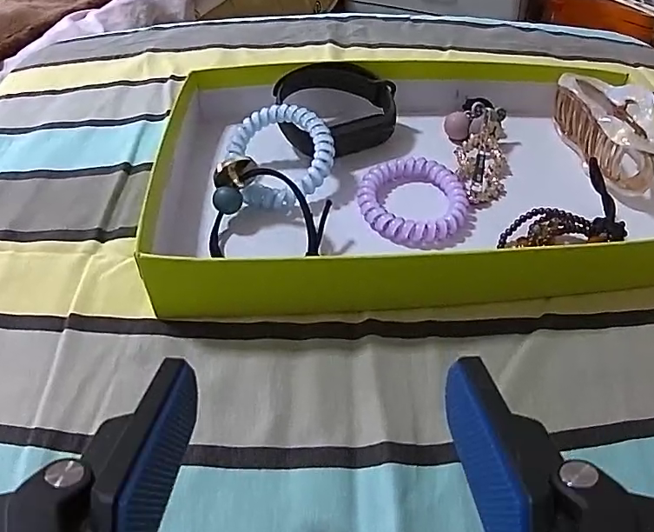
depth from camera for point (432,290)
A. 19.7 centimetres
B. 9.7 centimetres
A. 19.7 centimetres
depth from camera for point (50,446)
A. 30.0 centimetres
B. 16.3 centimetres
B. 16.3 centimetres
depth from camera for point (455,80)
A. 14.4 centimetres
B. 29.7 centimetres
B. 29.7 centimetres
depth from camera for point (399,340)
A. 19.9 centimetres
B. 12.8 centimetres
A. 19.9 centimetres
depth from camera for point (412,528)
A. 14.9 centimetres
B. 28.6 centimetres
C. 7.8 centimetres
A. 14.9 centimetres
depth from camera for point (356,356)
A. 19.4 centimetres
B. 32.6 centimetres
A. 19.4 centimetres
